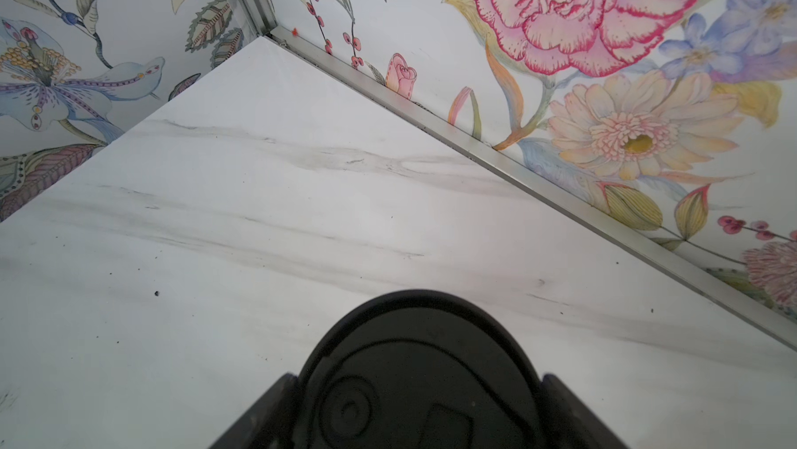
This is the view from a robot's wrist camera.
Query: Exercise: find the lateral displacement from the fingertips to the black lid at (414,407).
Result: 0.1 centimetres to the left.
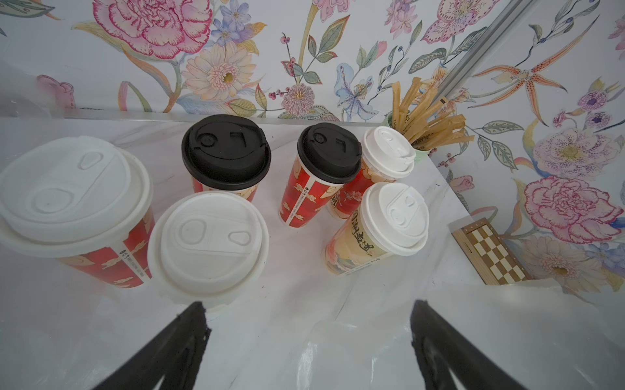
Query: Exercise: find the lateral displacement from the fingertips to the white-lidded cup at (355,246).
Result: 6.0 centimetres to the right.
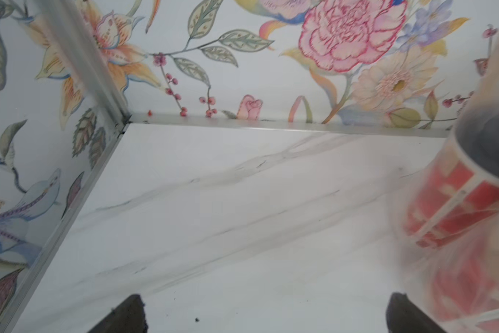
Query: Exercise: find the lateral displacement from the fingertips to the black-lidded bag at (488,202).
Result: 20.1 centimetres to the right.
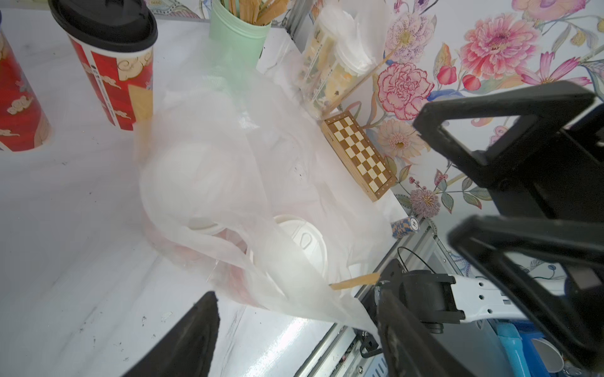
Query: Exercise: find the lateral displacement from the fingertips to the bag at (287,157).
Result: 2.7 centimetres to the left.
